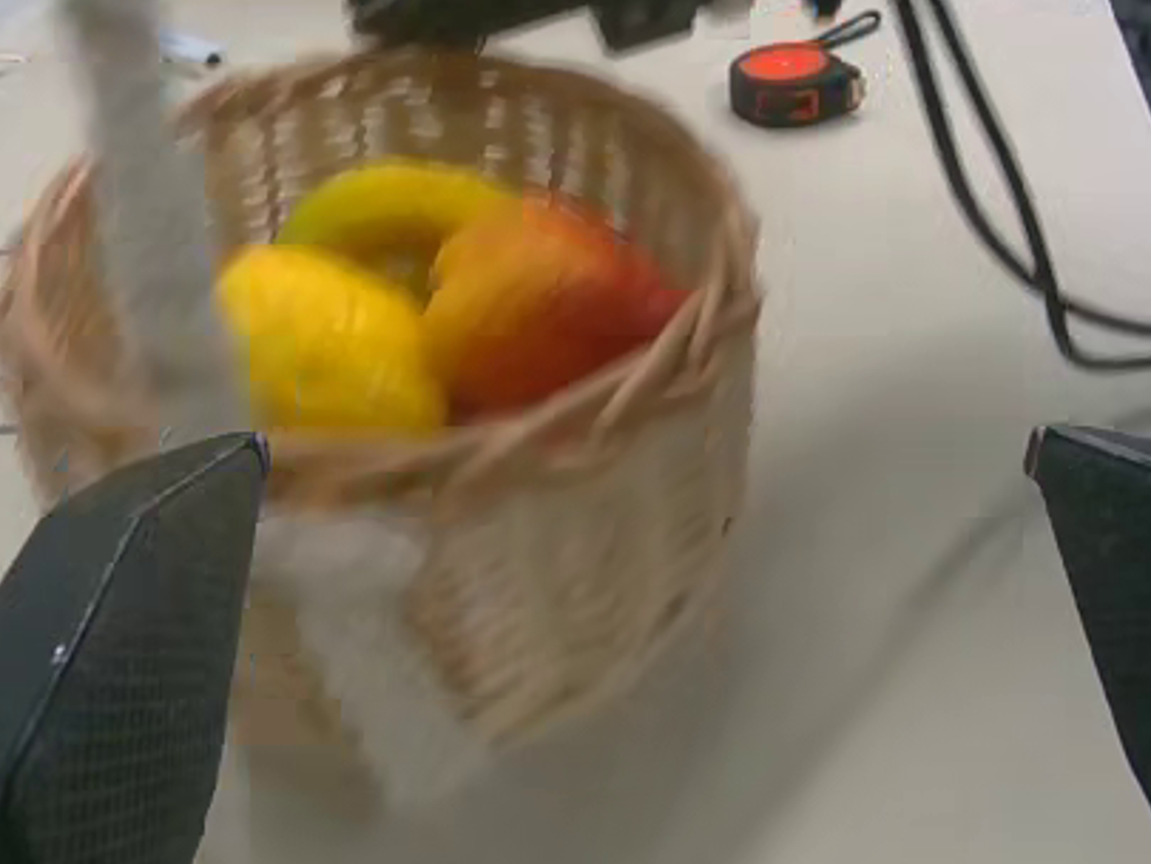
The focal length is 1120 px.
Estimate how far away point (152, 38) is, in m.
0.168
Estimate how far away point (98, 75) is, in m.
0.168
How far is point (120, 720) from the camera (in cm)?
6.8
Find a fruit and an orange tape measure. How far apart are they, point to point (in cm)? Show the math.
Fruit: at (544, 297), depth ≈ 28.3 cm
Orange tape measure: at (797, 83), depth ≈ 59.2 cm
Gap in the image plane ≈ 19.7 cm
Depth gap = 59.2 − 28.3 = 30.9 cm
Total distance = √(gap in the image plane² + depth gap²) = √(19.7² + 30.9²) = 36.6 cm
